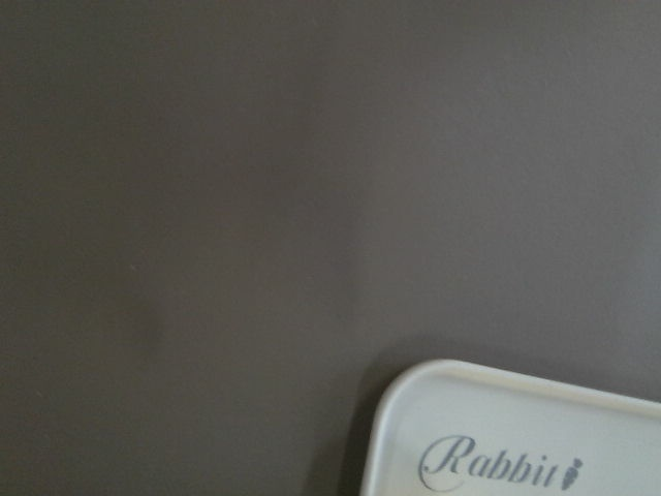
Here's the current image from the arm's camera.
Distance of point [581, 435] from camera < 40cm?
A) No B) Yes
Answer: B)
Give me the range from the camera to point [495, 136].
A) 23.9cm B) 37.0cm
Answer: A)
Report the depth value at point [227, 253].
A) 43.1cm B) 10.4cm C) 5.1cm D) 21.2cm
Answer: D)
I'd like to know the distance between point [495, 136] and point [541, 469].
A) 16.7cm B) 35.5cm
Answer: A)
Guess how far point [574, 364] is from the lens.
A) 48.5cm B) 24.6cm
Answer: B)
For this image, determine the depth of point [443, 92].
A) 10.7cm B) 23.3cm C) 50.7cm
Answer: B)
